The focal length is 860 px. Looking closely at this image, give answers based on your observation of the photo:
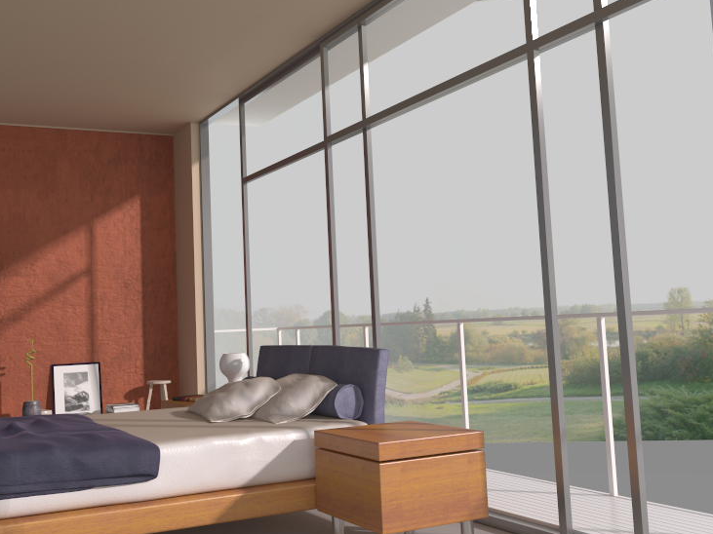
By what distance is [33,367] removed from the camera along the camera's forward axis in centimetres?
816

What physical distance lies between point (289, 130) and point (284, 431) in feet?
73.1

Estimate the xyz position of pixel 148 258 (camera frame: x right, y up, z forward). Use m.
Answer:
(-2.13, 0.08, 8.78)

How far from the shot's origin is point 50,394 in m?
8.21

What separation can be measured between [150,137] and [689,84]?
63.0 feet

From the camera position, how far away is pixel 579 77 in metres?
24.5

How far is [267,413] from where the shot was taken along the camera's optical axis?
188 inches

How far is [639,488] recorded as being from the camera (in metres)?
3.74

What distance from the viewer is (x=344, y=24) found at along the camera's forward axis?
5.89 meters

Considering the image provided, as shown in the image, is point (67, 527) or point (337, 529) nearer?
point (67, 527)

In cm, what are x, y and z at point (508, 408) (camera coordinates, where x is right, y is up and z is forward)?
(422, -393, 2436)

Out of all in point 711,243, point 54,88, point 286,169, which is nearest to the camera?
point 54,88

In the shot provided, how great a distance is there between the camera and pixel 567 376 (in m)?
24.1

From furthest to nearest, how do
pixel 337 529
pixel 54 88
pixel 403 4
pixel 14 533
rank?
pixel 54 88 → pixel 403 4 → pixel 337 529 → pixel 14 533

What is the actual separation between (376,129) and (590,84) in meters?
6.20

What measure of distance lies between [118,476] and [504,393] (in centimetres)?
2132

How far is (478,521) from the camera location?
4.65 m

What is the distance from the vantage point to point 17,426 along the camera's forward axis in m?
4.33

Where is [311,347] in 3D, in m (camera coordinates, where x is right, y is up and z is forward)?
(-0.28, -0.51, 5.46)

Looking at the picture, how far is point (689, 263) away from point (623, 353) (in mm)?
21402

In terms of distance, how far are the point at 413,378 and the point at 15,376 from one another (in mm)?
17623

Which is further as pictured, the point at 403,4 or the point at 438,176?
the point at 438,176
